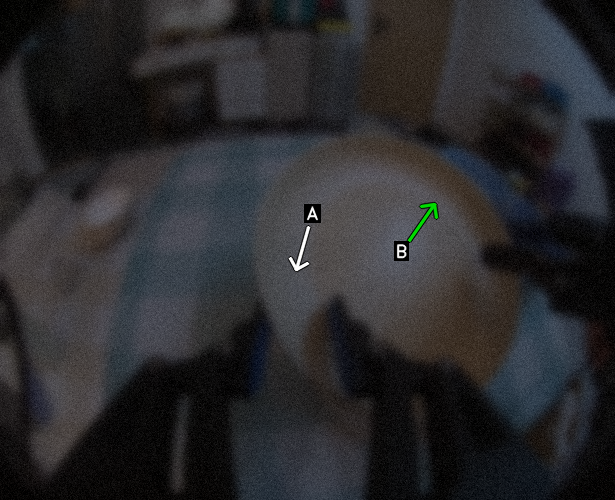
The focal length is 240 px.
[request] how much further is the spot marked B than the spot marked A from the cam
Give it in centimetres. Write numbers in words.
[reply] five centimetres
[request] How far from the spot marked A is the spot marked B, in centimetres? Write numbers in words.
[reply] fifteen centimetres
